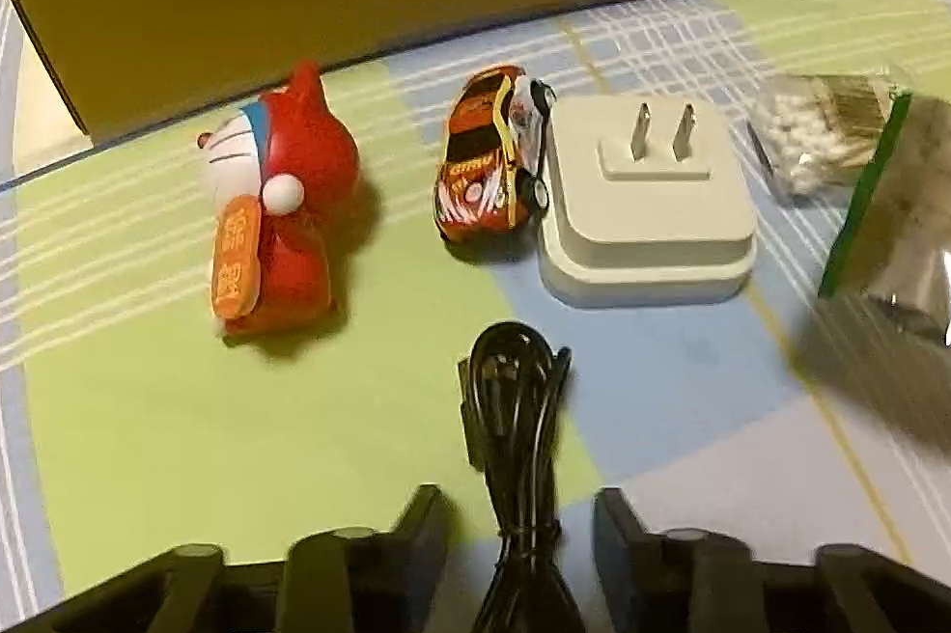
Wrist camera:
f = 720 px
Query: Give me the width of the small toy car near x=492, y=184, please. [meters]
Result: Probably around 0.029 metres.
Query: How far from the camera would you say the silver foil bag near x=948, y=245 is, in meters?
Result: About 0.142 metres.
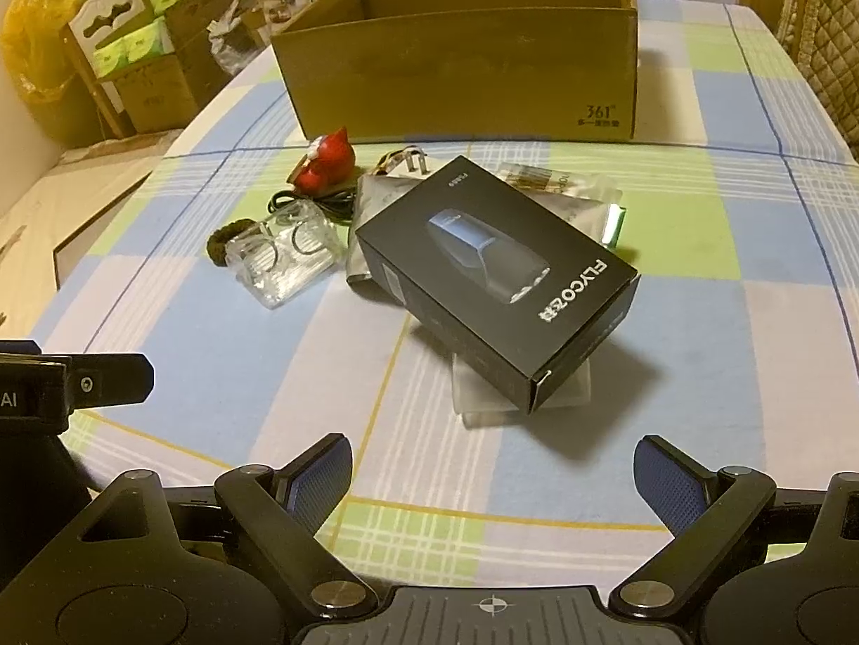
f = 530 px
Query: Give me the width of the black box near x=502, y=282, please. [meters]
Result: Probably around 0.086 metres.
Query: How far from the camera would you say the cardboard box near x=522, y=43 is, in meters?
Result: About 0.395 metres.
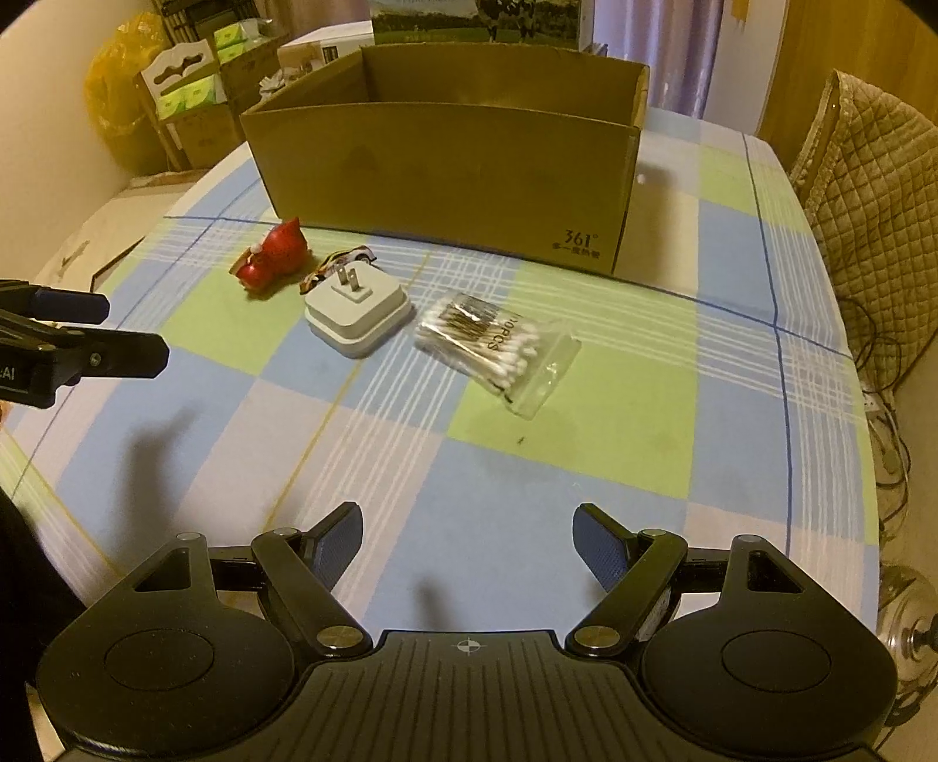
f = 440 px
Query: Give me the width of the white plug adapter near x=359, y=305, please. [meters]
Result: Probably around 0.065 metres.
Query: How far from the camera would you say the white plug adapter near x=359, y=305 is, in meters?
Result: About 0.286 metres.
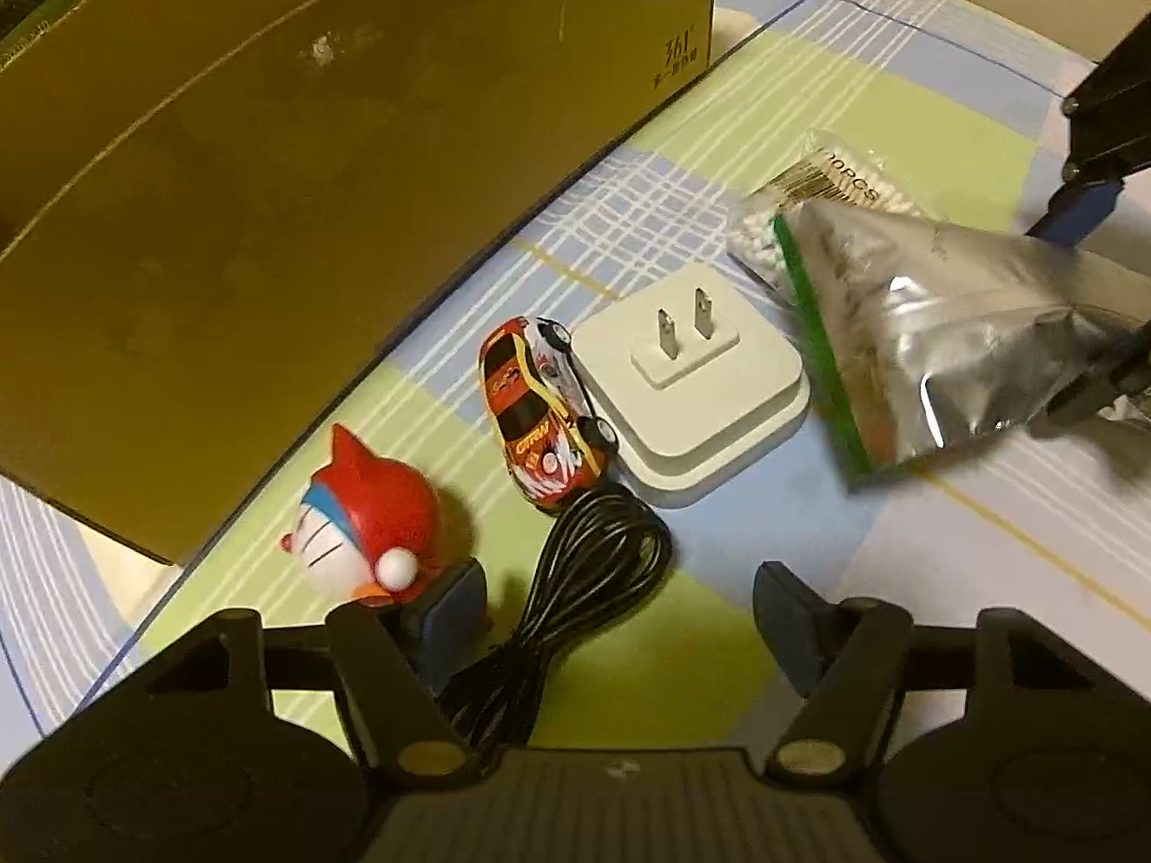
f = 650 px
Query: How far from the camera would you say the silver foil bag near x=942, y=333 is, in meters?
Result: About 0.155 metres.
